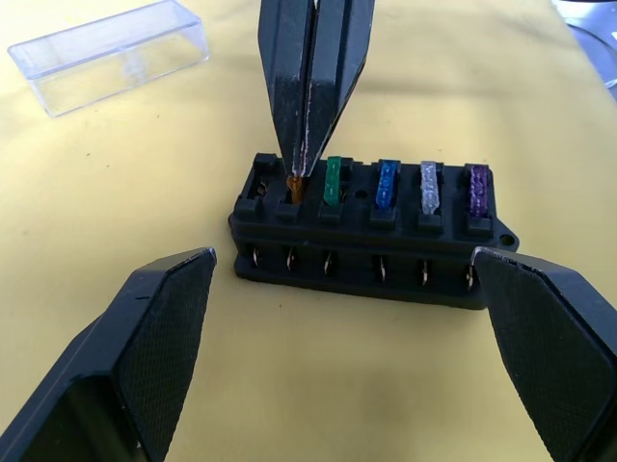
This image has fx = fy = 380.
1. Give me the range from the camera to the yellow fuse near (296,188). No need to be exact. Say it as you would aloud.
Thirteen centimetres.
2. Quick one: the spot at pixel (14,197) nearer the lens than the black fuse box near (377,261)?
No.
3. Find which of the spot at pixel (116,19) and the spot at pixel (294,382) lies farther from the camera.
The spot at pixel (116,19).
